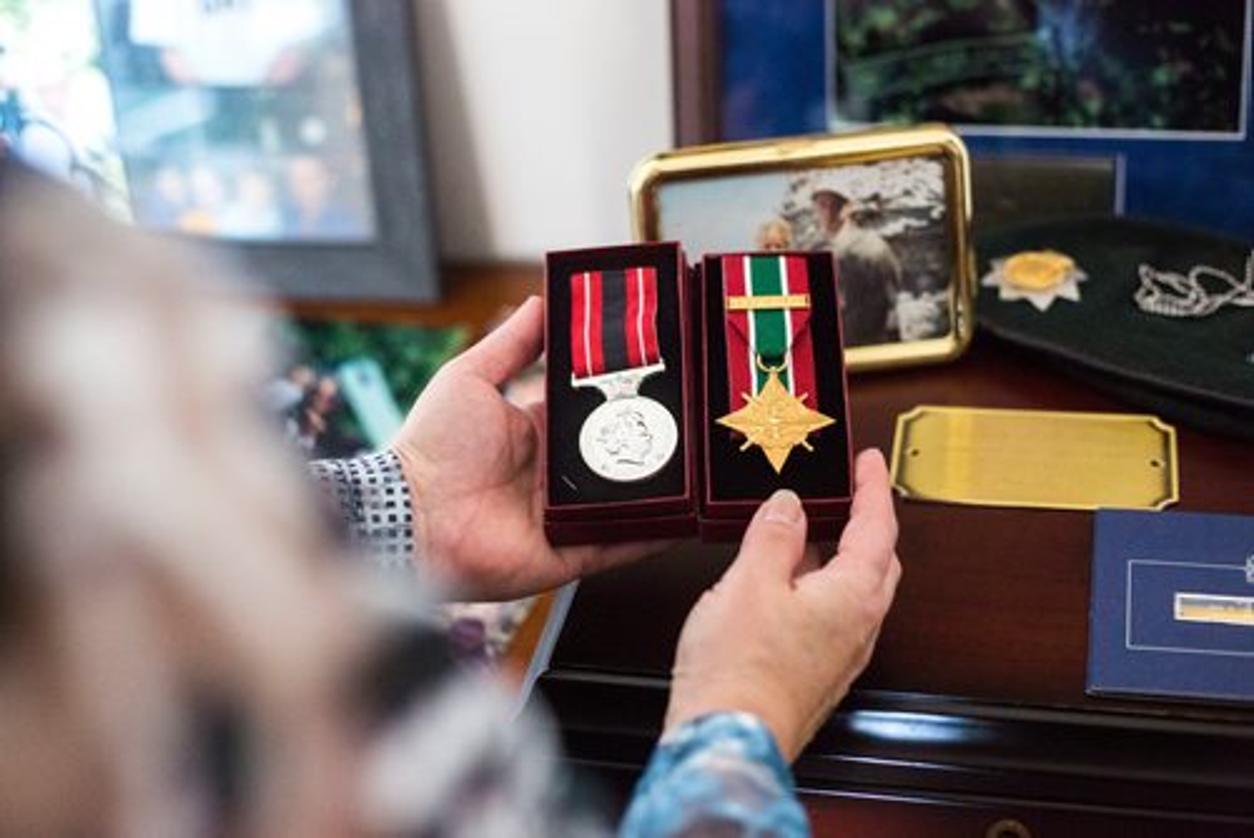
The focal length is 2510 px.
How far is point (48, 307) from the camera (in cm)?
69.0
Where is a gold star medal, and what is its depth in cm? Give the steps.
Position in the image: (766, 342)
Endpoints: (761, 257), (781, 472)
Size in pixels = √((781 - 761)² + (472 - 257)²) = 216 px
Physical size ≈ 8.8 cm
Depth = focal length × physical size / size in pixels = 2510 × 8.8 / 216 = 102.3 cm
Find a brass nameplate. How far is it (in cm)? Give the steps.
Position in the image: (1034, 457)
Endpoints: (894, 452), (1174, 465)
Size in pixels = √((1174 - 894)² + (465 - 452)²) = 280 px
Physical size ≈ 12.0 cm
Depth = focal length × physical size / size in pixels = 2510 × 12.0 / 280 = 107.6 cm
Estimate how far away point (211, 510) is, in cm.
70.2
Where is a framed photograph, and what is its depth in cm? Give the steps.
Position in the image: (841, 217)
Endpoints: (643, 161), (971, 272)
Size in pixels = √((971 - 643)² + (272 - 161)²) = 346 px
Physical size ≈ 15.5 cm
Depth = focal length × physical size / size in pixels = 2510 × 15.5 / 346 = 112.4 cm
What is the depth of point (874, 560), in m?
0.946
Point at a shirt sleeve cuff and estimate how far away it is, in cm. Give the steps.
Position in the image: (372, 505)
Endpoints: (344, 460), (410, 570)
Size in pixels = √((410 - 344)² + (570 - 460)²) = 128 px
Physical size ≈ 5.2 cm
Depth = focal length × physical size / size in pixels = 2510 × 5.2 / 128 = 102.0 cm
